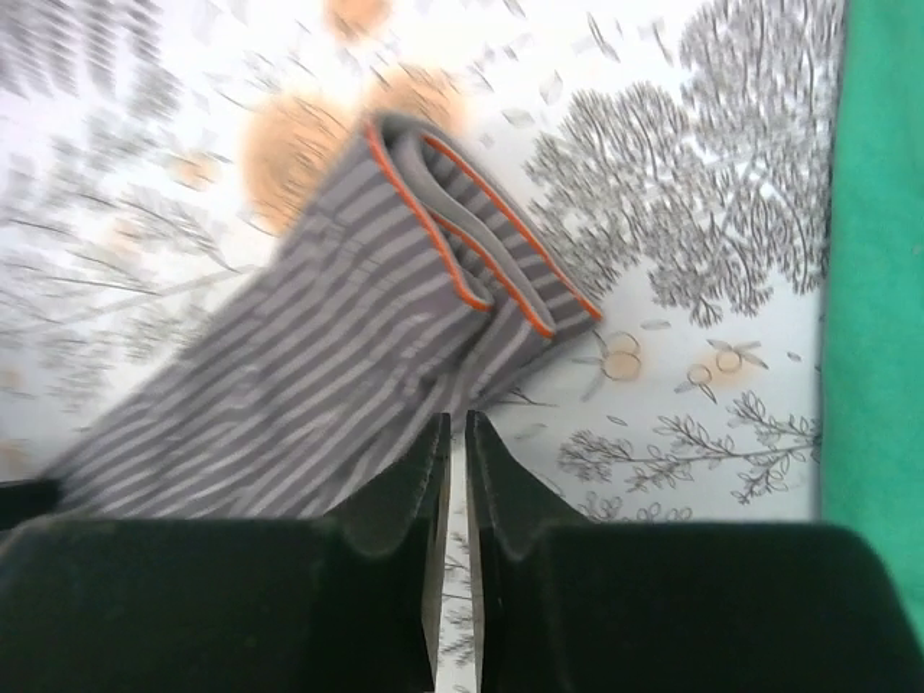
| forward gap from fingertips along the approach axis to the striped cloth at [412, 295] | 0.037 m |
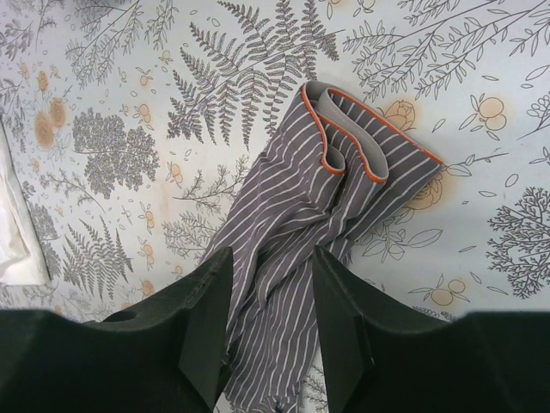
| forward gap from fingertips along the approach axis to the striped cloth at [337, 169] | 0.041 m |
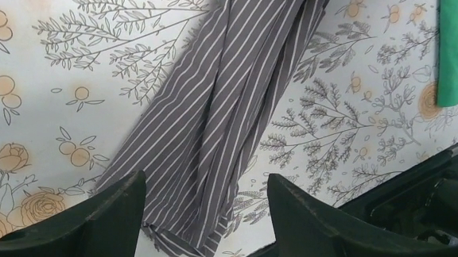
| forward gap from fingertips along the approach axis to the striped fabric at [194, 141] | 0.054 m |
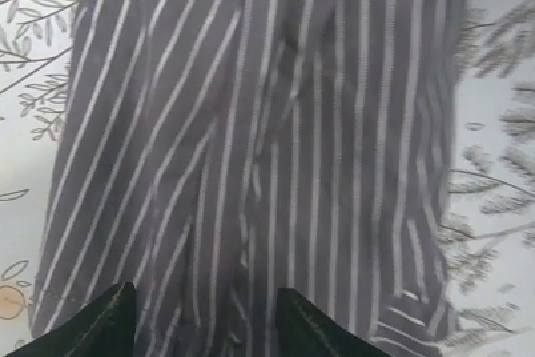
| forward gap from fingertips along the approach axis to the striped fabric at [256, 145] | 0.034 m |
